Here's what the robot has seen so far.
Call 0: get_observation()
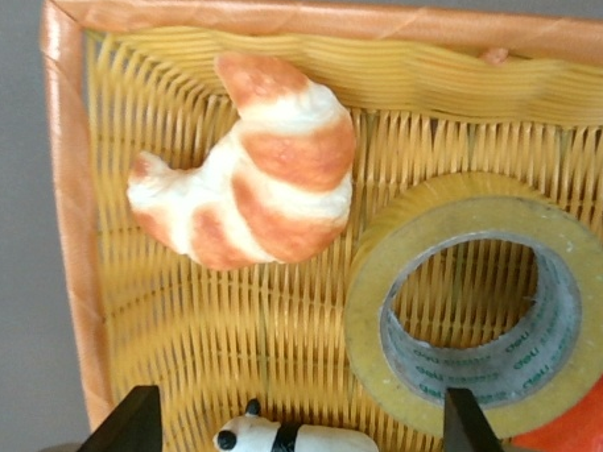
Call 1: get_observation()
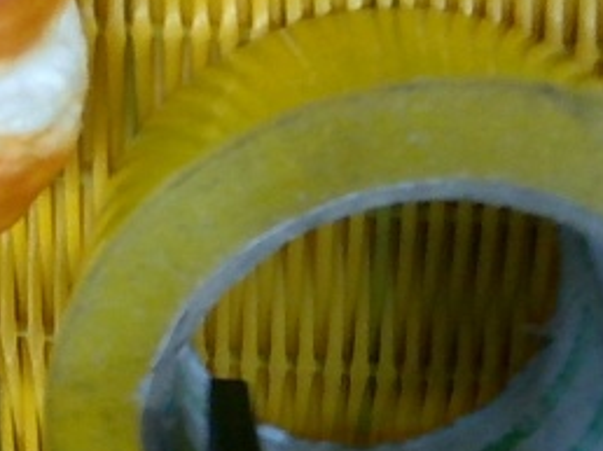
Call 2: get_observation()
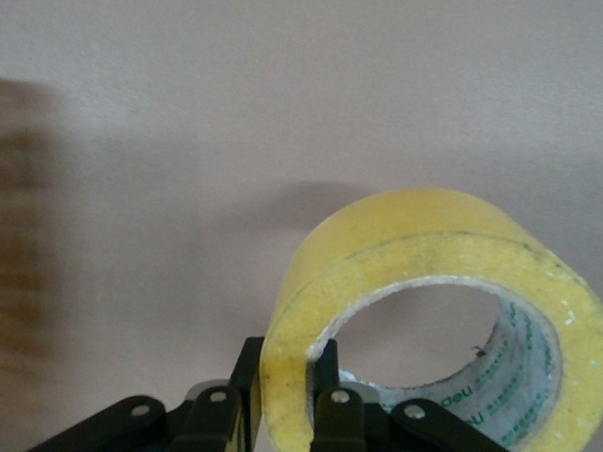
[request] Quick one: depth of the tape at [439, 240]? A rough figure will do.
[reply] Around 0.12 meters.
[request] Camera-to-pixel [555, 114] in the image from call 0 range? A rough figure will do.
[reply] Around 0.21 meters.
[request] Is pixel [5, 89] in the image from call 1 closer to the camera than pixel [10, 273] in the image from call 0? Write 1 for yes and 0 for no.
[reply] 1
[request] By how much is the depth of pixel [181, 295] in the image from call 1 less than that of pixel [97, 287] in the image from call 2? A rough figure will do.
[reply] 0.14 meters.
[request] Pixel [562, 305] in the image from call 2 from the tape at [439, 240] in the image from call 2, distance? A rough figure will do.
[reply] Around 0.04 meters.
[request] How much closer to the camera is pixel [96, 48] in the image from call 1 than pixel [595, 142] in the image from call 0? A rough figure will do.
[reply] 0.06 meters.
